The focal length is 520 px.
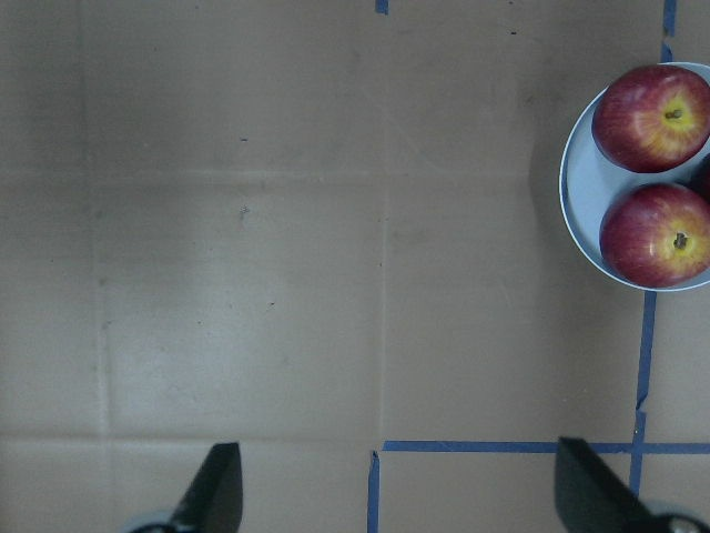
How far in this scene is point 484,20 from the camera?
1.375 ft

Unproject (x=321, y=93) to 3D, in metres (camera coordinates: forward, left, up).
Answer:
(0.427, 0.029, 0.145)

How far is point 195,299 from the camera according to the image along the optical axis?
1.474 ft

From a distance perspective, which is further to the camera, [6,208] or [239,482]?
[6,208]

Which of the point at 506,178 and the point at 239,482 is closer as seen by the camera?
the point at 239,482

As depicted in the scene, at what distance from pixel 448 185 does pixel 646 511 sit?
1.137 feet

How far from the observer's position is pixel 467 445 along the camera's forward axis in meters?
0.47

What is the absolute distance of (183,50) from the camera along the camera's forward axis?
1.390 ft

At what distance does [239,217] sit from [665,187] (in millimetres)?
337

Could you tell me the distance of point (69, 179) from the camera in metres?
0.44

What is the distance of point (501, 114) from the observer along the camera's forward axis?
1.406 ft

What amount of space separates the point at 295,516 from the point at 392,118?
1.206 ft

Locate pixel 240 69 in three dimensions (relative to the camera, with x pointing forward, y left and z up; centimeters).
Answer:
(42.5, 9.6, 16.4)

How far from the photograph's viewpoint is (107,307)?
1.476 feet

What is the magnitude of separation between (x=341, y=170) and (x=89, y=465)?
0.35 meters

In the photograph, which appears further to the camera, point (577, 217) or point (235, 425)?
point (235, 425)

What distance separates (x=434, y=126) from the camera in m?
0.43

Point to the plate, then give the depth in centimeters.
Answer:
(577, 189), 42.9 centimeters
